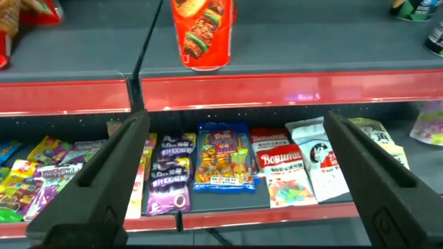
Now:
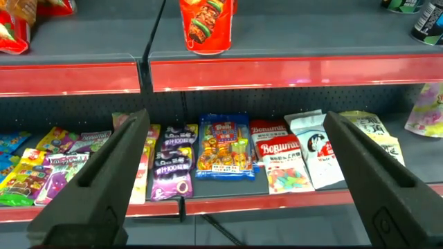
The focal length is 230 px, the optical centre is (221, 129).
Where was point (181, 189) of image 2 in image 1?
[178, 202]
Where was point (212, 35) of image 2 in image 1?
[209, 50]
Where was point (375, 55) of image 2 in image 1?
[388, 71]
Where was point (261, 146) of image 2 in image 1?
[262, 157]
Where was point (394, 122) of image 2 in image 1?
[398, 129]
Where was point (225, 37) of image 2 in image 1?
[224, 51]
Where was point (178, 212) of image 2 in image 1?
[175, 227]
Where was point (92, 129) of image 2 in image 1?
[86, 138]
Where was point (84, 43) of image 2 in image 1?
[70, 57]
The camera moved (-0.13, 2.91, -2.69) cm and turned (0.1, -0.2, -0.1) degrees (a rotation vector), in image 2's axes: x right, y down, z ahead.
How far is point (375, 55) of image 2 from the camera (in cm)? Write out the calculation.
In image 1: (388, 71)
Lens distortion: small
Corrected for the turn = (388, 71) rotated by (-0.1, 0.2, 0.1) degrees = (389, 72)
Shift in y = 72 - 55 = 17 px
Pixels from centre = 72 - 129 = -57 px
Depth = (focal length × move down - pixels from centre × move ahead) / shift = (230 × 2.91 - (-57) × (-2.69)) / 17 = (669.3 - 153.33) / 17 = 515.97 / 17 = 30.4 cm
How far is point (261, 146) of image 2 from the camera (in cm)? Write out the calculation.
In image 1: (262, 157)
Lens distortion: small
Corrected for the turn = (262, 157) rotated by (-0.1, 0.2, 0.1) degrees = (263, 157)
Shift in y = 157 - 146 = 11 px
Pixels from centre = 157 - 129 = 28 px
Depth = (focal length × move down - pixels from centre × move ahead) / shift = (230 × 2.91 - 28 × (-2.69)) / 11 = (669.3 - (-75.32)) / 11 = 744.62 / 11 = 67.7 cm
